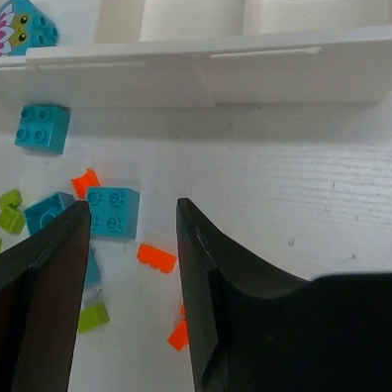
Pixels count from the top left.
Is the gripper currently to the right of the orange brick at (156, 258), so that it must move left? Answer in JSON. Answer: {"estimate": false}
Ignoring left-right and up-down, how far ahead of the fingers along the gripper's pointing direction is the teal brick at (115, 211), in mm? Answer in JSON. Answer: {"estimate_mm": 53}
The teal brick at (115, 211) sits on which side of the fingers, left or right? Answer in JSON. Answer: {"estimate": "left"}
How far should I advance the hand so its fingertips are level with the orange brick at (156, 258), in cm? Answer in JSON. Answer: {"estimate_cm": 2.8}
